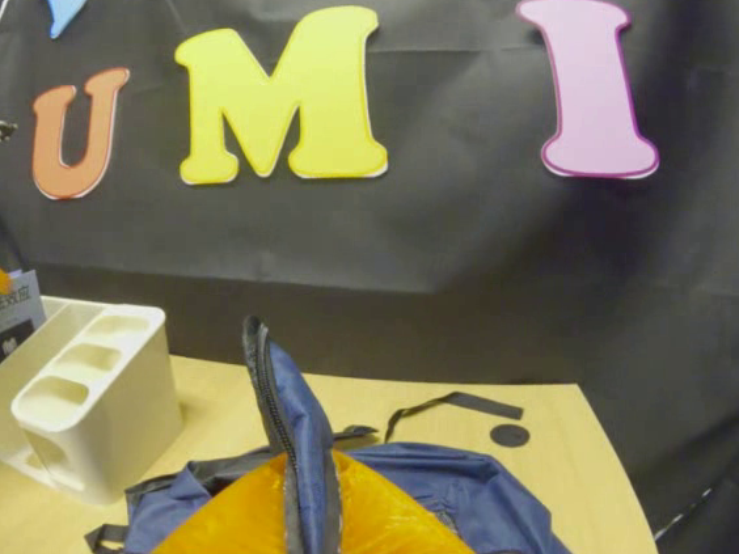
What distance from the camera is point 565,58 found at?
0.463 metres

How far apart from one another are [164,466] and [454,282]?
18.35 inches

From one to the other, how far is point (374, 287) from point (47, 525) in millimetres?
555

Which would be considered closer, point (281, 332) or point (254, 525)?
point (254, 525)

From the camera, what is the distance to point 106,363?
0.426 metres

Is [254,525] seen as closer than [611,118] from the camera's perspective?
Yes

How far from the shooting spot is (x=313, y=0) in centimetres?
54.4

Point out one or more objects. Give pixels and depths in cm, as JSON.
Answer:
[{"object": "cream plastic desktop bookshelf", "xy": [88, 407], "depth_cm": 31.6}]

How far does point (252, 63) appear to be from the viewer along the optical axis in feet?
1.928

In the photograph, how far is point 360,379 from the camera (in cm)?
68.3

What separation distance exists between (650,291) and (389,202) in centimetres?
40.6

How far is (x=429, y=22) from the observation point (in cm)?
51.7

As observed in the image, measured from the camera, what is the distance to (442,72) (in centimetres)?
52.8

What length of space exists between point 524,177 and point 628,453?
1.774ft

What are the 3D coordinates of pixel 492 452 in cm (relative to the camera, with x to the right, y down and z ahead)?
(16.3, 24.6, 49.0)

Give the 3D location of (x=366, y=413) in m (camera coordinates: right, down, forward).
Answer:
(0.000, 0.219, 0.588)

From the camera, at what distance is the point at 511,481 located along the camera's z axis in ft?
1.227

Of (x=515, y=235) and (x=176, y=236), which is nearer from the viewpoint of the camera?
(x=515, y=235)
